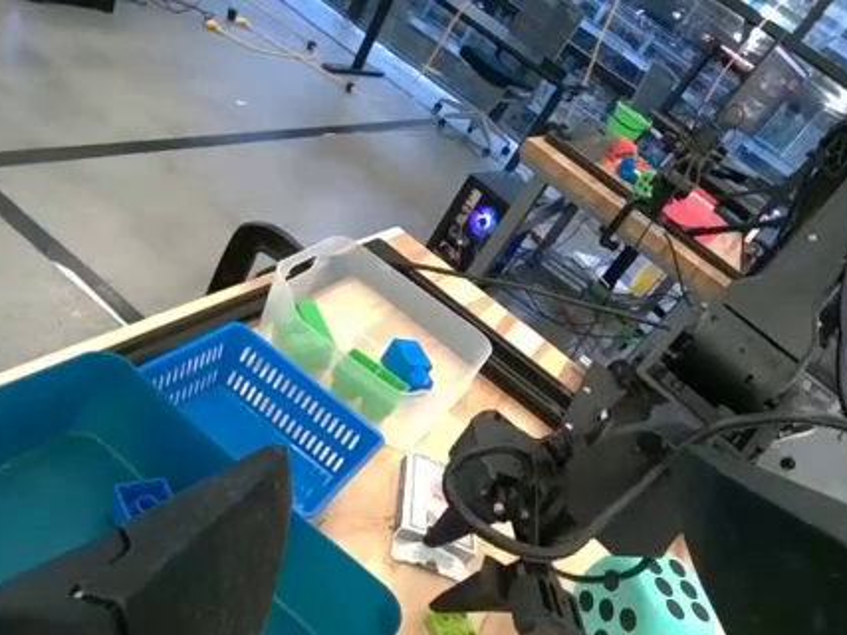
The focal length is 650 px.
In this picture, the blue tray near x=229, y=380 is left of the gripper or right? Return JSON.
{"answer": "left"}

How far does the hand have to reach forward to get level with the small green brick near x=451, y=628, in m? Return JSON.
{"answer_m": 0.268}

how far forward must the claw go to be level with the blue tray near x=229, y=380
Measure in m. Return JSON.
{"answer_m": 0.389}

Which vertical way does the arm shift, in its camera's picture, to aim straight at the small green brick near x=451, y=628? Return JSON.
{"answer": "down"}

